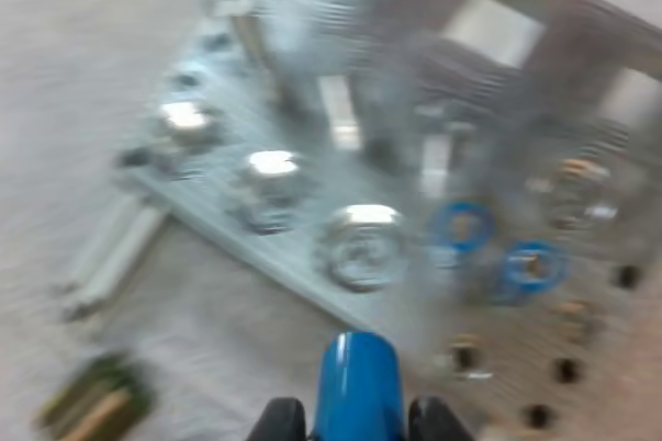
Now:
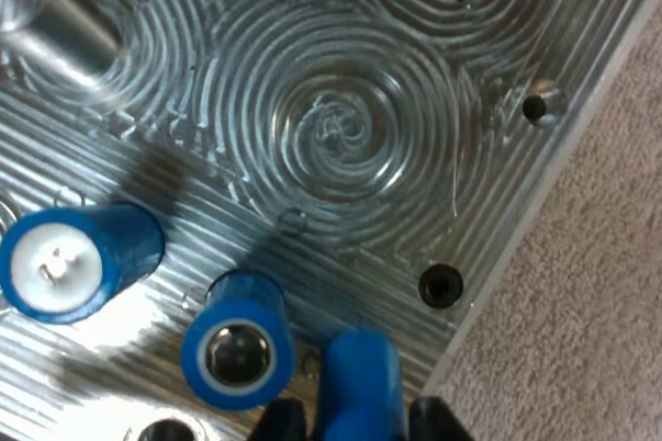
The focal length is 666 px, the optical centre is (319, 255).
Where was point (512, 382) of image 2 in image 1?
out of view
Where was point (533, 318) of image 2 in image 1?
out of view
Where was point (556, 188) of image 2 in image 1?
out of view
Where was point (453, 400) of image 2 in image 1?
[634, 387]
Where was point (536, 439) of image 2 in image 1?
out of view
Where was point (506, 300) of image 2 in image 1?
out of view
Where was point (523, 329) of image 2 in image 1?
out of view
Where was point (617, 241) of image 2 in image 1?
out of view
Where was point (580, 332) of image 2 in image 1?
out of view
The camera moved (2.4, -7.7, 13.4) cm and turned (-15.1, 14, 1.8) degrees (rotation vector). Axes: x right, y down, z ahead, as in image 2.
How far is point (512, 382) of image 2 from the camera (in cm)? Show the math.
Same point in image 1: out of view, so can't triangulate
Depth ≈ 21.8 cm
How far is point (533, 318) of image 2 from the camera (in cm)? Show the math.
Same point in image 1: out of view, so can't triangulate
Depth ≈ 21.7 cm
